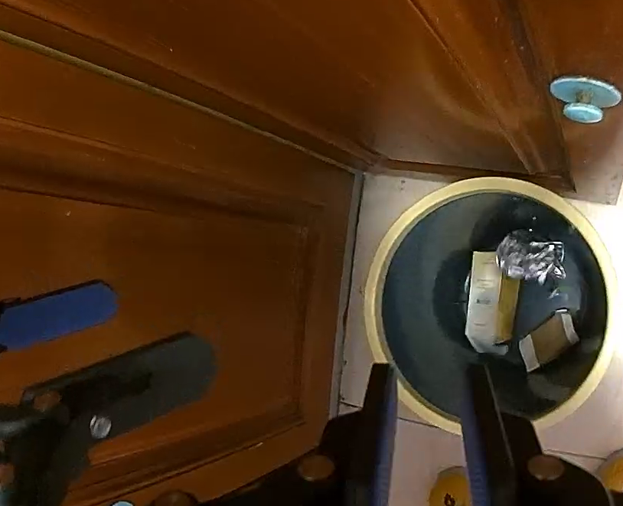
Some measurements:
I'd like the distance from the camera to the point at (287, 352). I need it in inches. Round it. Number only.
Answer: 24
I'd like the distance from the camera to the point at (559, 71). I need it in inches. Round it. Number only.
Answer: 7
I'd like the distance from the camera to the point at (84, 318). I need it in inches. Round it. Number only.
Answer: 7
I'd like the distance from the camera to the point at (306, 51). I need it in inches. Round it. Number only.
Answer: 10
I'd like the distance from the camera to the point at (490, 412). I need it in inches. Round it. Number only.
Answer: 4
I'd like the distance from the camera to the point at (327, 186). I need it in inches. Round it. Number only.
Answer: 25
